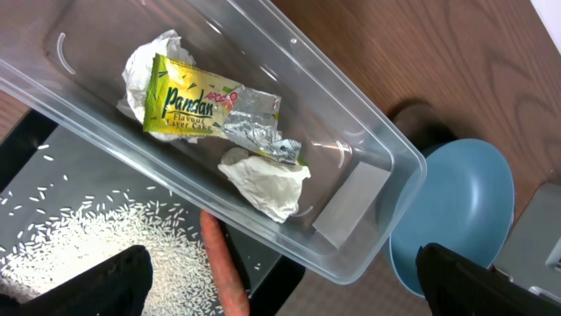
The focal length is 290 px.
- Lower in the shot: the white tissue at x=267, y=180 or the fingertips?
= The fingertips
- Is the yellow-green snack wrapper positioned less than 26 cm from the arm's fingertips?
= Yep
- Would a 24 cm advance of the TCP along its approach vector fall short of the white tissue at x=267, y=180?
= Nope
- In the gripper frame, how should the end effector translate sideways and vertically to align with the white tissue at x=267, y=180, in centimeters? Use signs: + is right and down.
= (-1.3, 6.1)
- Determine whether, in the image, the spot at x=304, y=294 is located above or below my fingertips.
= Below
